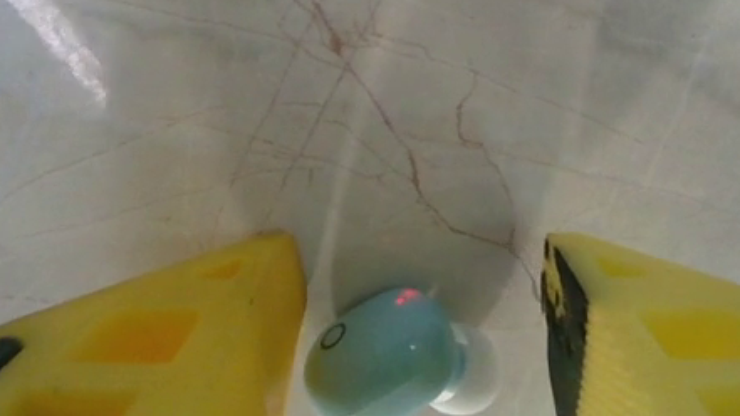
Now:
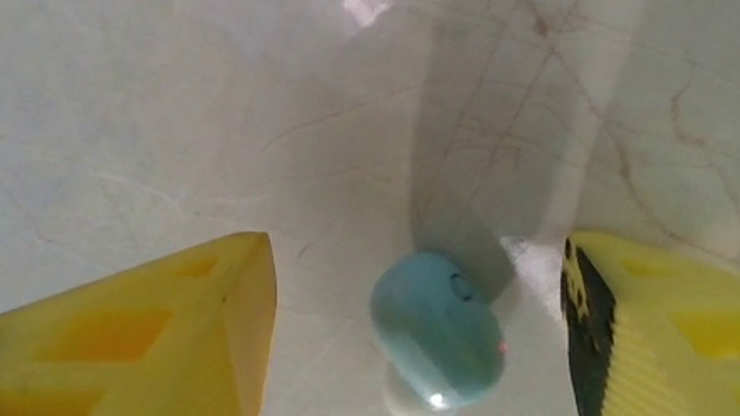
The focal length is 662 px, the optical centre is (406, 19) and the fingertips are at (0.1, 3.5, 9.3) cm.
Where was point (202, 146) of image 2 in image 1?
out of view
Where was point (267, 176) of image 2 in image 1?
[5, 236]
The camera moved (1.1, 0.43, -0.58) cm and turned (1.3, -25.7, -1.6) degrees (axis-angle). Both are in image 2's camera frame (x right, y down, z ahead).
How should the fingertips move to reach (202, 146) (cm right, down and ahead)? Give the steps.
In image 1: out of view, so can't triangulate
Depth by eye ≈ 10.7 cm
Right of the camera = (x - centre x) · depth / focal length = (202 - 406) · 10.7 / 662 = -3.3 cm
Down from the camera = (y - centre y) · depth / focal length = (146 - 19) · 10.7 / 662 = 2.1 cm
From the fingertips = (right, down, depth) - fingertips = (-3.3, 2.1, 10.7) - (0.1, 3.5, 9.3) = (-3.4, -1.4, 1.4) cm
Between the fingers? no
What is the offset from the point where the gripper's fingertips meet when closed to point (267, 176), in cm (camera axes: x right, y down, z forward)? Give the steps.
In image 1: (5, 236)
Lens distortion: small
Corrected for the turn = (5, 236) rotated by (-1.3, 25.7, 1.6) degrees = (336, 215)
Shift in x = 336 - 267 = 69 px
Pixels from centre = 336 - 406 = -70 px
Depth = (focal length · move right - pixels from centre · move ahead) / shift = (662 · 1.1 - (-70) · (-0.58)) / 69 = (728.2 - 40.6) / 69 = 687.6 / 69 = 10.0 cm
Right of the camera = (x - centre x) · depth / focal length = (267 - 406) · 10.0 / 662 = -2.1 cm
Down from the camera = (y - centre y) · depth / focal length = (176 - 19) · 10.0 / 662 = 2.4 cm
From the fingertips = (right, down, depth) - fingertips = (-2.1, 2.4, 10.0) - (0.1, 3.5, 9.3) = (-2.2, -1.1, 0.7) cm
Between the fingers? maybe
